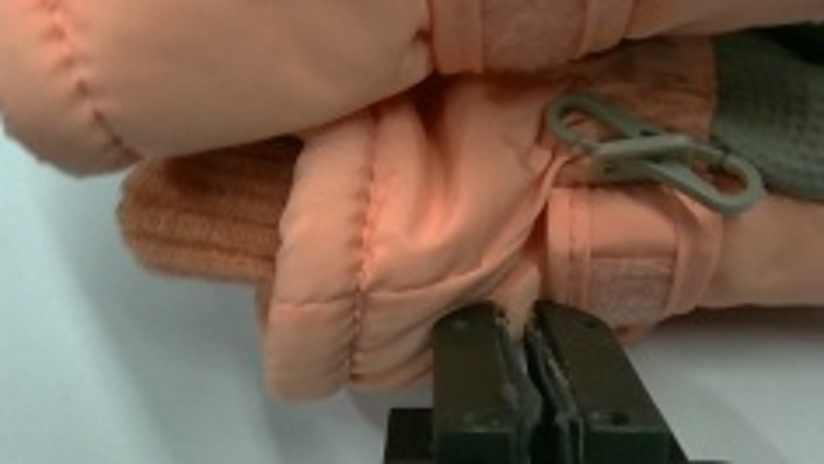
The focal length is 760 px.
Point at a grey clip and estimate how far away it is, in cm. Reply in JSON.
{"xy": [647, 155], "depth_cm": 9.7}
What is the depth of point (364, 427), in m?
0.12
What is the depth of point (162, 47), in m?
0.08
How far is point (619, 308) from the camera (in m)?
0.11
